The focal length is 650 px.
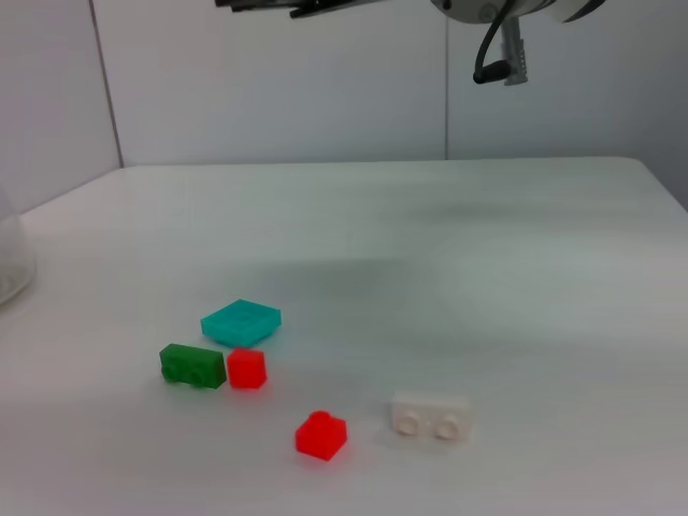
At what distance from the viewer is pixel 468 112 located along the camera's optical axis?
28.71 inches

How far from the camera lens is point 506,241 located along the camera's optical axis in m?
0.479

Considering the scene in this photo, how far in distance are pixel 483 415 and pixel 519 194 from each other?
1.135ft

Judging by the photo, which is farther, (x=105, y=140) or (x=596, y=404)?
(x=105, y=140)

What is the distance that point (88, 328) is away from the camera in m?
0.390

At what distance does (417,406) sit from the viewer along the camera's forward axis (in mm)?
269

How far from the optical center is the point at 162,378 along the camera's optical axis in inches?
12.97

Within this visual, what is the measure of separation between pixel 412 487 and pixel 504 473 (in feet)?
0.117

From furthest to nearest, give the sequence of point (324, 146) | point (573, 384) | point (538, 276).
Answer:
point (324, 146) > point (538, 276) > point (573, 384)

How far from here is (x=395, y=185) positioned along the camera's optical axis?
642 millimetres

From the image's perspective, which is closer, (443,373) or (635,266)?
(443,373)

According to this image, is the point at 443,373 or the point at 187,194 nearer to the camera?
the point at 443,373

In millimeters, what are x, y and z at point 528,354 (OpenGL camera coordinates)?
(95, -46, -328)

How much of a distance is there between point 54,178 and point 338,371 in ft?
1.593

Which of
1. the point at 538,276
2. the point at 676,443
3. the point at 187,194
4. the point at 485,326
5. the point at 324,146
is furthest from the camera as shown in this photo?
the point at 324,146

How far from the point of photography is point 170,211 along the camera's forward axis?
0.610 meters

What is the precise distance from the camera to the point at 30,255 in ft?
1.484

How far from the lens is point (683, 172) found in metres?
0.715

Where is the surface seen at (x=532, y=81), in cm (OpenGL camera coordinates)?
(20.9, 19.5, -70.7)

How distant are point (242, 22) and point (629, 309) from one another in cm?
53.6

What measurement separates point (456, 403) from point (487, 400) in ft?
0.082

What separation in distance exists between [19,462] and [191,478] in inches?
3.03

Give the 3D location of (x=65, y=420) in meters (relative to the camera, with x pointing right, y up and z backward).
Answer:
(-0.124, -0.072, -0.301)
